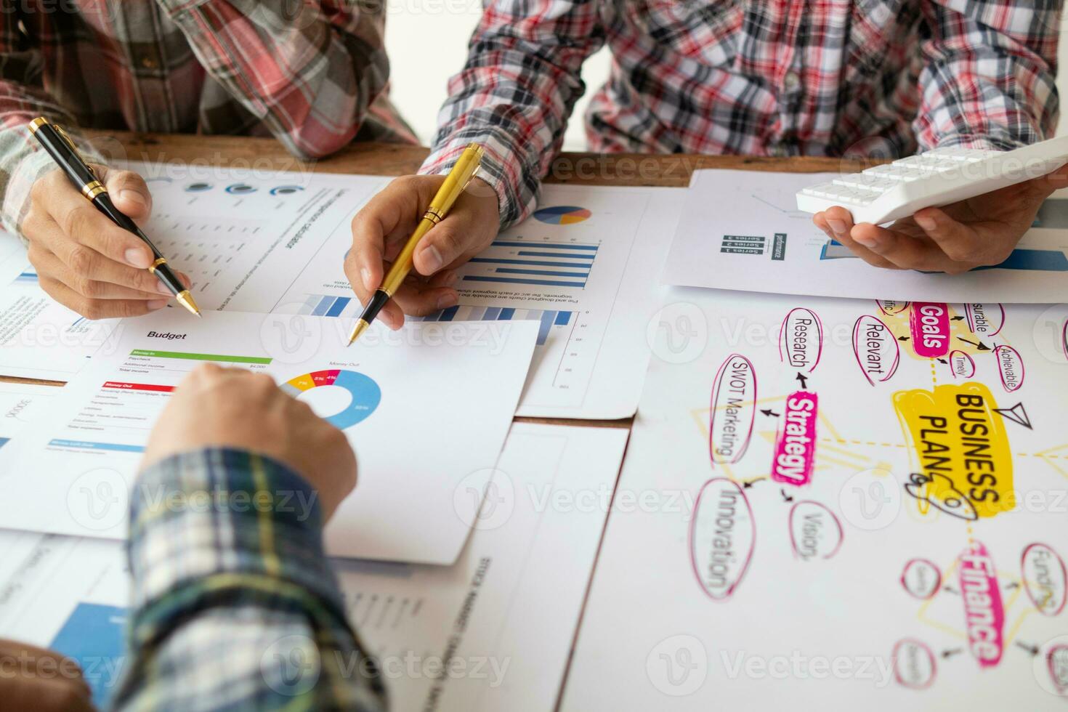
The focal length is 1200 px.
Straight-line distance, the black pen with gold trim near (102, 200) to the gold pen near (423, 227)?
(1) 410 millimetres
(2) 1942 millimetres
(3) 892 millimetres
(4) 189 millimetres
4
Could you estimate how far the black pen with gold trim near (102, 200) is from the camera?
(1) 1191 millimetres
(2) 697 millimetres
2
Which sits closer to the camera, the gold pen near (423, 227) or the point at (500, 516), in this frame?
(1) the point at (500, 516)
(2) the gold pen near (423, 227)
1
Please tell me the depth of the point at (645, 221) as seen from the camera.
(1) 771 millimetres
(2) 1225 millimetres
1
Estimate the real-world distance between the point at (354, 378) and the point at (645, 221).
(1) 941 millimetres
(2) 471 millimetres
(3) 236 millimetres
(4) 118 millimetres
3
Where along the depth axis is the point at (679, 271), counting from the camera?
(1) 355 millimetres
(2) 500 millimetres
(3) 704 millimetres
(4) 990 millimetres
3
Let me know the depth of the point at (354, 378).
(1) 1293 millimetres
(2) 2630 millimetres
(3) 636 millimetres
3
